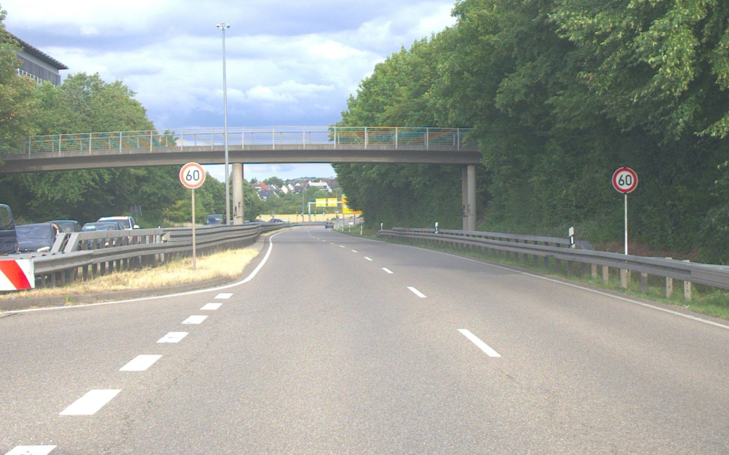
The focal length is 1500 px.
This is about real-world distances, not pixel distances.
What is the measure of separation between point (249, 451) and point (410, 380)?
13.6 ft

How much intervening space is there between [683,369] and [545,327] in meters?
5.47

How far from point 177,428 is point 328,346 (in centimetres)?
643

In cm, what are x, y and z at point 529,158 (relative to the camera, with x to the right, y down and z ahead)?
(856, -355, 7771)

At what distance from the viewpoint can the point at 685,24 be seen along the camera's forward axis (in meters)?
26.4

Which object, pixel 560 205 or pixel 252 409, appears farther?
pixel 560 205

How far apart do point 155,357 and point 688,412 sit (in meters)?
5.94

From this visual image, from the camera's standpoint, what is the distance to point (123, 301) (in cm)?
2400

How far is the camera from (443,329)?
19520 mm

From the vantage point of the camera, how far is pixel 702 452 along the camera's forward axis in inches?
381

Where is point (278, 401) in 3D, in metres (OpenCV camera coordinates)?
(-0.69, 1.39, 12.06)

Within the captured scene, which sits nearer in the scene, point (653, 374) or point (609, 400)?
point (609, 400)

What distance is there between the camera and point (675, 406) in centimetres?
1193

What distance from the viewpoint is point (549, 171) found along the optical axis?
66.8 m

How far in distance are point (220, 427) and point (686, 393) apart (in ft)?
14.4

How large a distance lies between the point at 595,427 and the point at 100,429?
11.4 ft

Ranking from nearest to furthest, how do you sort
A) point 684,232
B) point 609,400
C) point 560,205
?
point 609,400 < point 684,232 < point 560,205

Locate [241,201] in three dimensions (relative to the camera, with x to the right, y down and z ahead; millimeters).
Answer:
(-6197, -1276, 75144)

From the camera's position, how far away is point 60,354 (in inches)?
619

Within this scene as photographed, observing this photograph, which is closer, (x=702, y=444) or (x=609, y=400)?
(x=702, y=444)

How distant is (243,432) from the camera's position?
33.5 ft

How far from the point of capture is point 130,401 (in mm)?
11982

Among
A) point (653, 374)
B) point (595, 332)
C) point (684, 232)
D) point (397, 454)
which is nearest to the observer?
point (397, 454)
